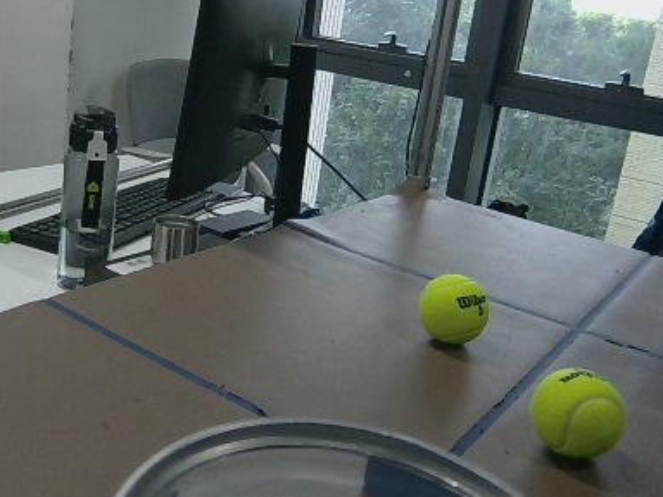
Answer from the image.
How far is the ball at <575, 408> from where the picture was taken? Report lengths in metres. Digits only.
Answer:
0.592
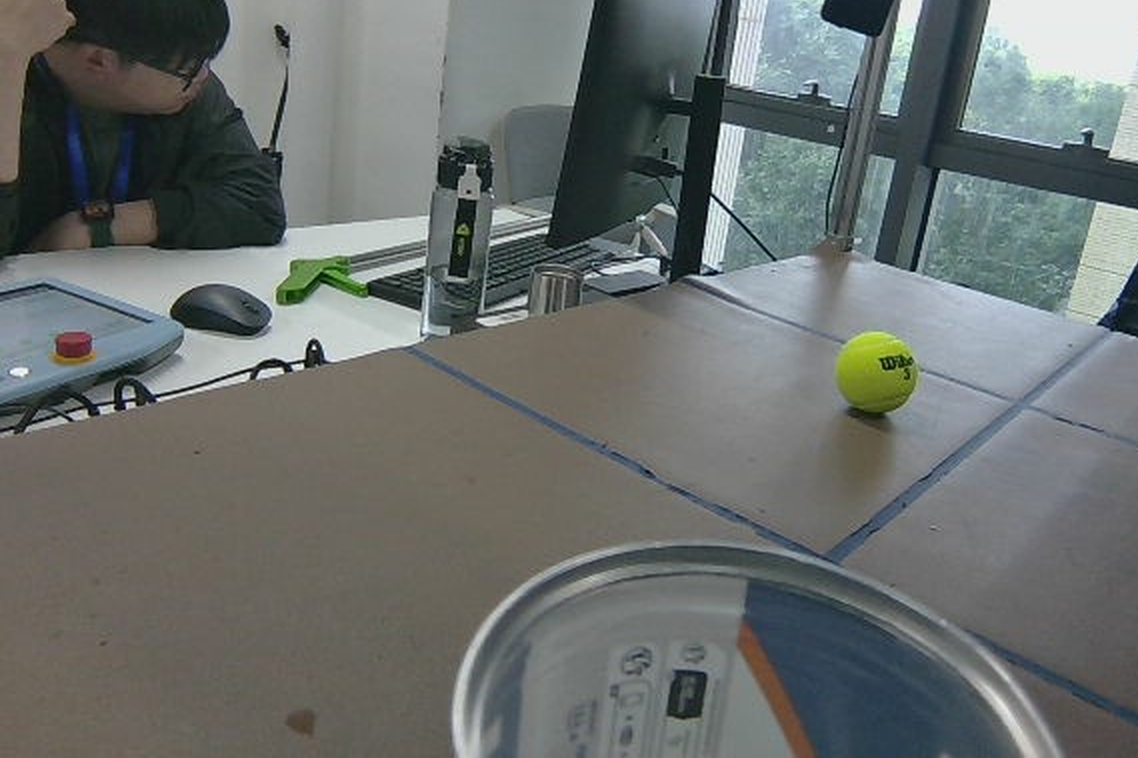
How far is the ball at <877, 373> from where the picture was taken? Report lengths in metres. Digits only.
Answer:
0.758
